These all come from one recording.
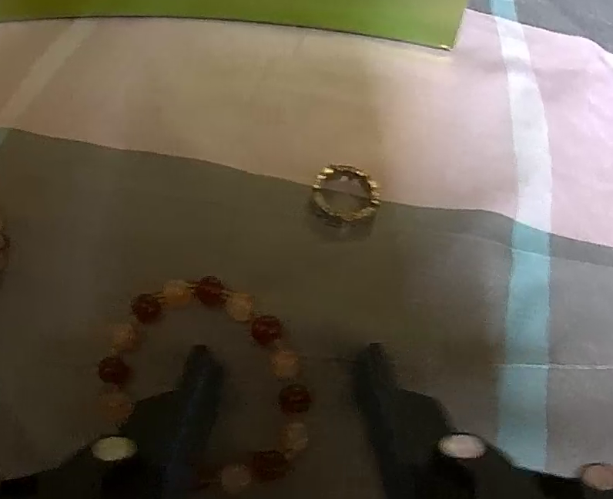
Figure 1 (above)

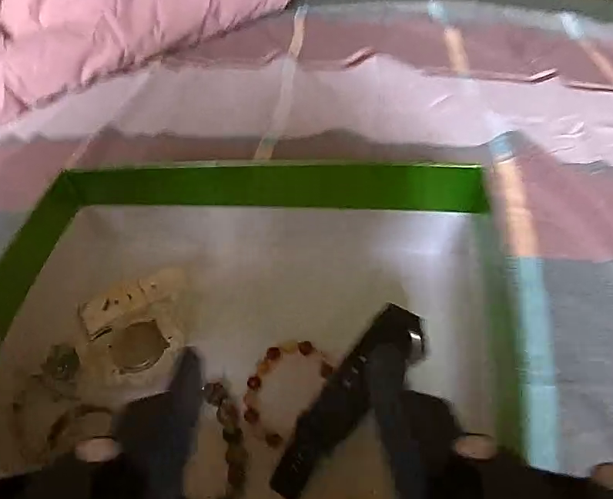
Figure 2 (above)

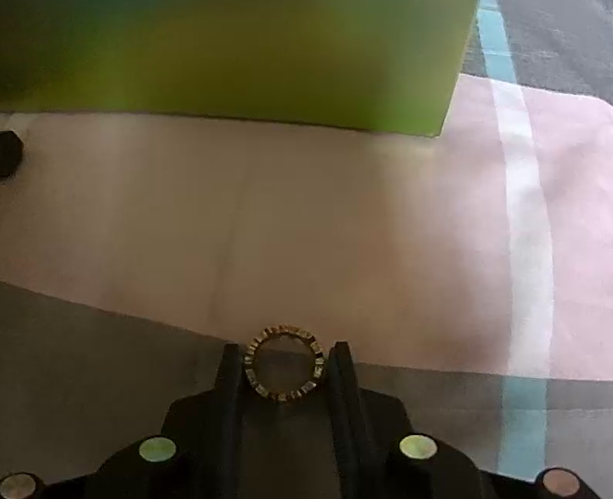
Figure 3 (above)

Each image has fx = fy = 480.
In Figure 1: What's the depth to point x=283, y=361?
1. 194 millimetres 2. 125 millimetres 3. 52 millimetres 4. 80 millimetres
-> 2.
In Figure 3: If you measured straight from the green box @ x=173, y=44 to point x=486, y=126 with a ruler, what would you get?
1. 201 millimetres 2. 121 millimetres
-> 2.
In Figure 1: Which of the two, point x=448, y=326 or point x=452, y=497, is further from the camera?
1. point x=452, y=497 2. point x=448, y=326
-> 2.
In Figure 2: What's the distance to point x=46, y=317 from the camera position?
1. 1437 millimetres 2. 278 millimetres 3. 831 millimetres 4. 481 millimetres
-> 2.
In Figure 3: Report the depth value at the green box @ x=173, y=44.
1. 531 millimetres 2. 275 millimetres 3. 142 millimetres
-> 3.
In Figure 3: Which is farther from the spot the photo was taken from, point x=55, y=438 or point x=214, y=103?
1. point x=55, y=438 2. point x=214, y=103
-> 2.
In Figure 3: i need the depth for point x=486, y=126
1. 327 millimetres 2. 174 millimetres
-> 2.
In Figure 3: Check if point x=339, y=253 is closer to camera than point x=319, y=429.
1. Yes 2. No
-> 2.
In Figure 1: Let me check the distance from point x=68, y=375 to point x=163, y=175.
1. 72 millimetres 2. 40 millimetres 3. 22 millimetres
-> 1.
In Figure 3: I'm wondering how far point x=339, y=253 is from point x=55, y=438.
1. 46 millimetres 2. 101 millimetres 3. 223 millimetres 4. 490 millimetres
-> 2.
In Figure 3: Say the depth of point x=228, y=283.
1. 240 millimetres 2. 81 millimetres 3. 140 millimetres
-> 3.
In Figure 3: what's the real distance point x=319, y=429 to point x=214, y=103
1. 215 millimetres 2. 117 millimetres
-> 2.
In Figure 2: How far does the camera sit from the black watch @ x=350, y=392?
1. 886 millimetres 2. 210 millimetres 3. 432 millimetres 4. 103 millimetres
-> 2.
